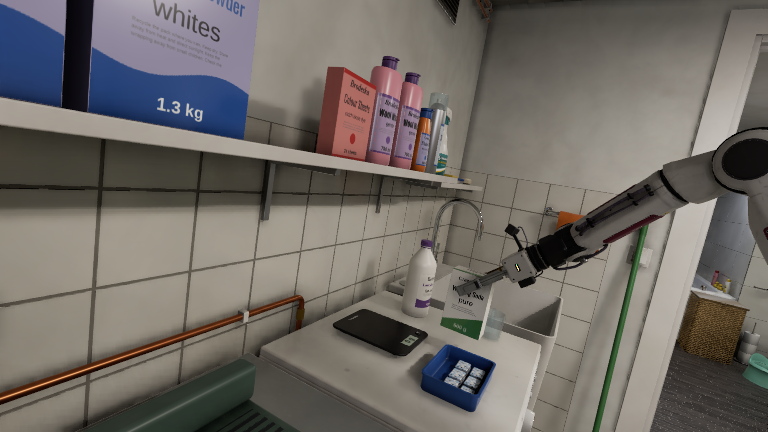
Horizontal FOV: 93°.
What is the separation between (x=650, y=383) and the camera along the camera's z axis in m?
1.572

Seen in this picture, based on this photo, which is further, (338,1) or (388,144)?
(338,1)

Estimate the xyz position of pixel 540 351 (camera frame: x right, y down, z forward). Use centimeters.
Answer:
(49.7, 43.0, 115.8)

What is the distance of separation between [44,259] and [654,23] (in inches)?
82.10

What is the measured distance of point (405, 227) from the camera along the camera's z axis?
1477 mm

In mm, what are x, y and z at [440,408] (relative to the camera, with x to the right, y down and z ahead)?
(111, 379, 718)

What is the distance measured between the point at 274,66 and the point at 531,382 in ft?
3.039

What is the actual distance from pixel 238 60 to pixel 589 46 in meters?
1.730

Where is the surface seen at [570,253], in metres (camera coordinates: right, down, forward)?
(0.408, 0.082, 0.799)

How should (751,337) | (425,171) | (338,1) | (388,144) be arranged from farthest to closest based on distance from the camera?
1. (751,337)
2. (425,171)
3. (338,1)
4. (388,144)

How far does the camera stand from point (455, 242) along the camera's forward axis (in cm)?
197.4

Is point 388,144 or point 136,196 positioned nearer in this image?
point 136,196

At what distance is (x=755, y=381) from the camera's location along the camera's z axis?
10.337 ft

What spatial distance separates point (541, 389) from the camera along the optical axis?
1794 millimetres

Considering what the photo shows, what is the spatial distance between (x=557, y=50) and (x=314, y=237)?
4.895 ft

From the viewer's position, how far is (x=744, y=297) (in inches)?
143.38

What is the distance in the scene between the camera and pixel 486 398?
2.553ft

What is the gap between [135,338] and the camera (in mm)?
607

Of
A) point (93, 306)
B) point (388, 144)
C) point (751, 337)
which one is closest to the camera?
point (93, 306)

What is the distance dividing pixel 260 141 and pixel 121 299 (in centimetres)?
36.9

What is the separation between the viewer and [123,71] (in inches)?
13.48

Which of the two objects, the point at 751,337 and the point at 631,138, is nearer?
the point at 631,138

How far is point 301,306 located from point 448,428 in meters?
0.469
